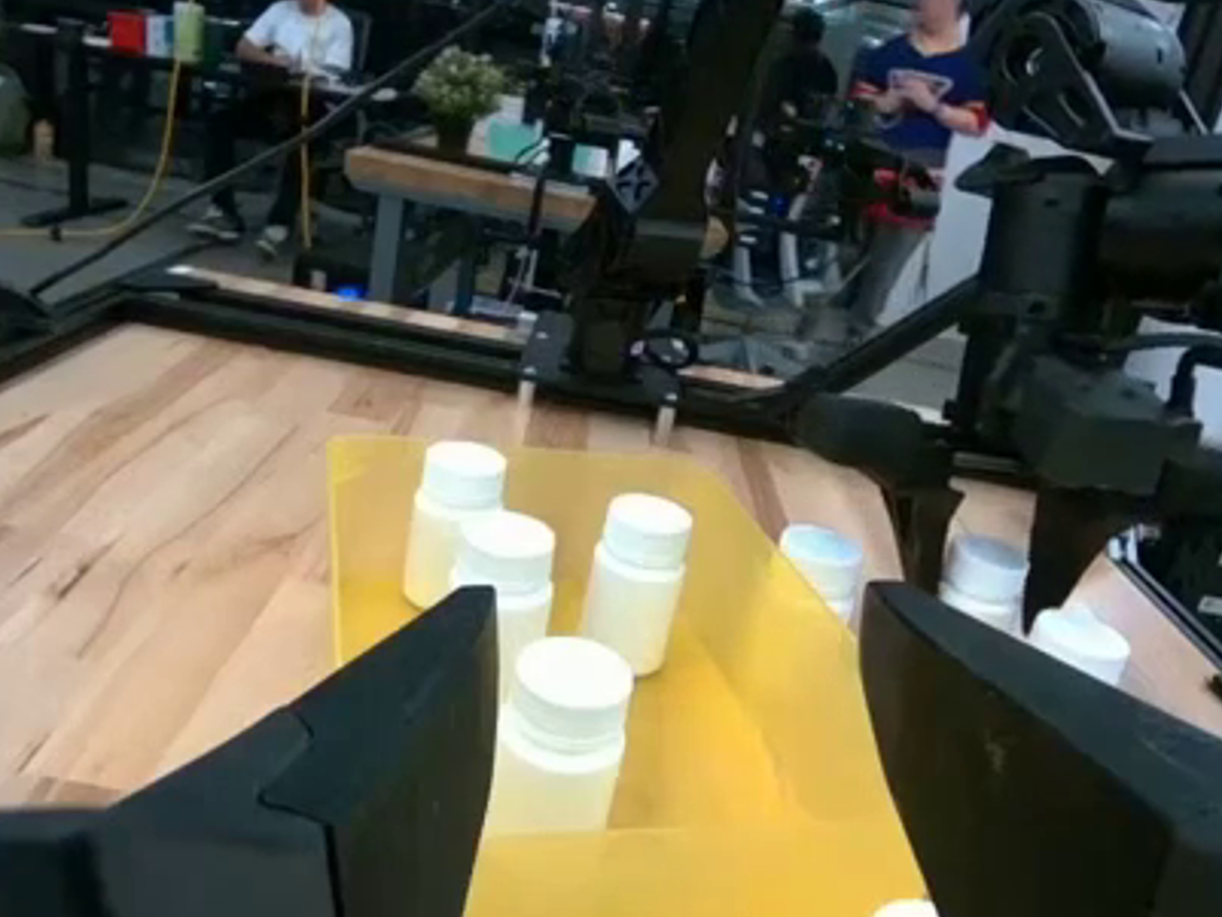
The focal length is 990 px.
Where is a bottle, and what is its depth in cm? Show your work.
Location: (644, 537)
Endpoints: (593, 572), (676, 593)
Span in the image = sqrt((676 - 593)^2 + (593 - 572)^2) = 86 px
Real span: about 3.6 cm
Distance from the camera = focal length * real span / span in the image = 990 * 3.6 / 86 = 41.4 cm
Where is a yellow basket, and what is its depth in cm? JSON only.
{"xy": [726, 888], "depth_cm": 26.4}
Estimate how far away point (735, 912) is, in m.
0.271
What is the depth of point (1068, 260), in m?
0.409
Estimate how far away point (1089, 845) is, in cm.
6.4
